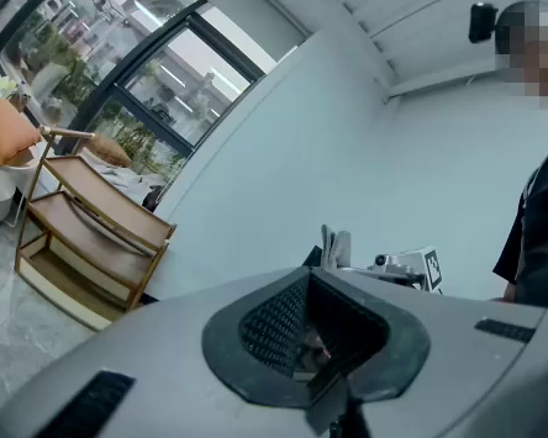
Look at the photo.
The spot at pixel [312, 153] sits 130.2 cm from the camera.
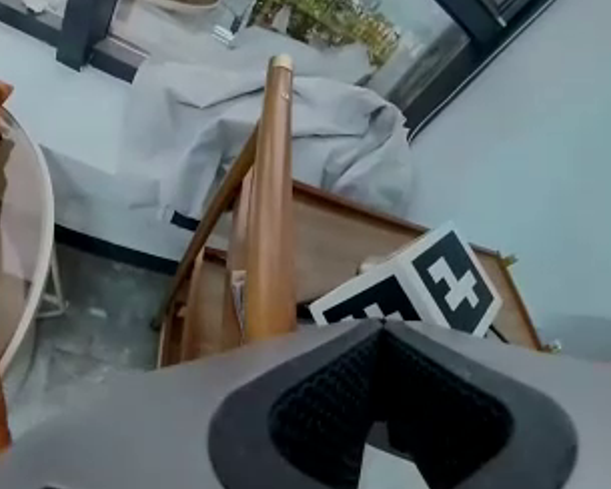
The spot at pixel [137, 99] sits 62.1 cm from the camera.
